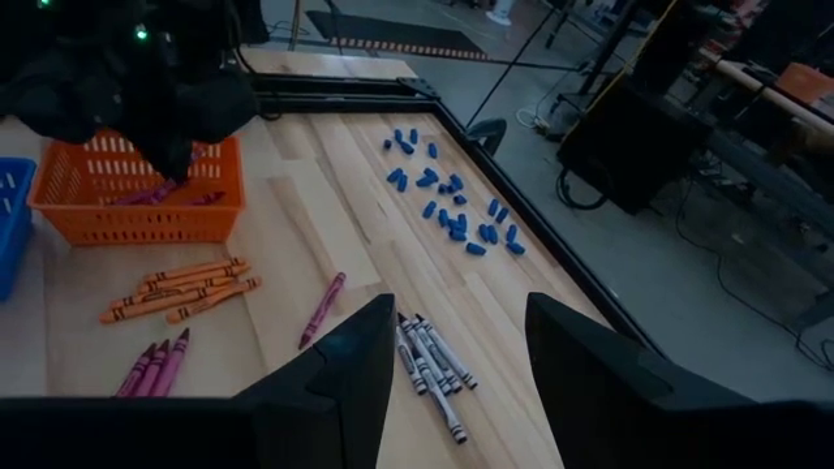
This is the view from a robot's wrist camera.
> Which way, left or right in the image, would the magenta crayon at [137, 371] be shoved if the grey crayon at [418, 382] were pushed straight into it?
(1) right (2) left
(2)
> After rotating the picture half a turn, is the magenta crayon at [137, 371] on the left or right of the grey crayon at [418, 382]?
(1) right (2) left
(1)
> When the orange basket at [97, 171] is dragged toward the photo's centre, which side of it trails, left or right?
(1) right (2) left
(2)
